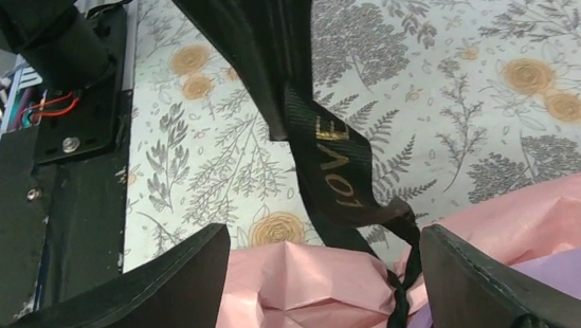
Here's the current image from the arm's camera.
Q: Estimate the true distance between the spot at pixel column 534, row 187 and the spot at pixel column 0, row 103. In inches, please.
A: Approximately 18.8 inches.
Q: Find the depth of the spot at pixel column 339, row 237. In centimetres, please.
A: About 30.9 centimetres.
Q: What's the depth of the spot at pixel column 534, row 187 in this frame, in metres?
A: 0.242 metres or so.
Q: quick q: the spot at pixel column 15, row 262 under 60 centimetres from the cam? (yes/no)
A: Yes.
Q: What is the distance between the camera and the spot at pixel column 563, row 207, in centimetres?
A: About 22.6 centimetres.
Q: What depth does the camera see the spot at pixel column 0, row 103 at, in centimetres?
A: Estimated at 46.5 centimetres.
